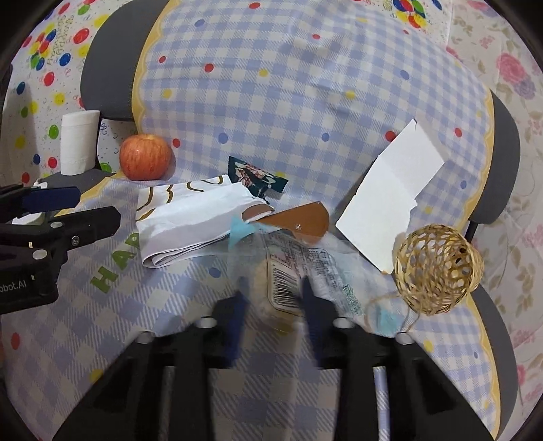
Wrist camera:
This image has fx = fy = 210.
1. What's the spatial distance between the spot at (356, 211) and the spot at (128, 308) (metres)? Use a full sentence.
The direct distance between the spot at (356, 211) and the spot at (128, 308) works out to 0.220 m.
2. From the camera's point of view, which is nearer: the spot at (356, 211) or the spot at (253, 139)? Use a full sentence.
Between the spot at (253, 139) and the spot at (356, 211), the nearer to the camera turns out to be the spot at (356, 211).
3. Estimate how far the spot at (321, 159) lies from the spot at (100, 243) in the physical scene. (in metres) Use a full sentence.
Taking depth into account, the spot at (100, 243) and the spot at (321, 159) are 0.271 m apart.
